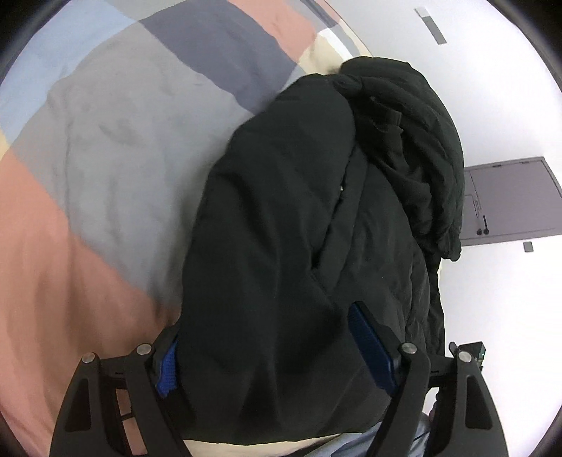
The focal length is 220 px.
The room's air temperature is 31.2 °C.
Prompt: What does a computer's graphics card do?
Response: It processes and produces the images shown on the screen.

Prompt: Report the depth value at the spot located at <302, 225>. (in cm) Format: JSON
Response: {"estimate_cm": 12.1}

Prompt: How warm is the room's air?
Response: 31.2 °C

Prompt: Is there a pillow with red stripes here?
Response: No, there isn't.

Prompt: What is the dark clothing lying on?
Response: It is lying on a multicoloured cover with patches of grey, blue, orange and cream.

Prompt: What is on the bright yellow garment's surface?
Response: The garment is black, not bright yellow.

